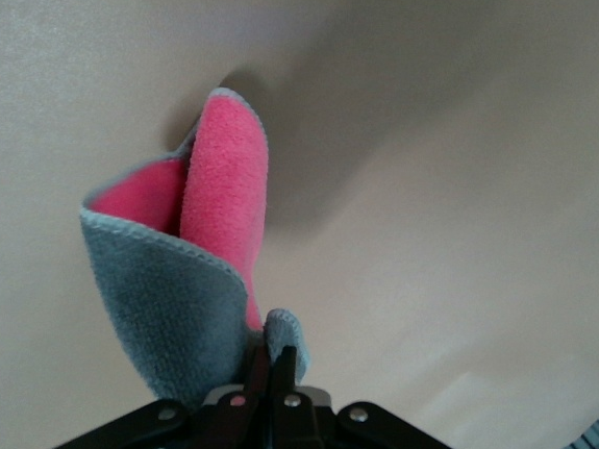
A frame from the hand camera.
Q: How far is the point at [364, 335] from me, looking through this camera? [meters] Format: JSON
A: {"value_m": 0.357}
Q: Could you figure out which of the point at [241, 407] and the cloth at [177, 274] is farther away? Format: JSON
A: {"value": "cloth at [177, 274]"}
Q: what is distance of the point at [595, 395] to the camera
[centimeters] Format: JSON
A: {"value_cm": 53.5}
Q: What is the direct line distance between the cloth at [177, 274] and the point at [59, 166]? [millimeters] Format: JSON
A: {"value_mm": 137}
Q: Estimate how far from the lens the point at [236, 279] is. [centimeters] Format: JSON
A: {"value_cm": 14.9}
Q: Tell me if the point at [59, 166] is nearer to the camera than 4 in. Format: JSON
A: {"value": false}
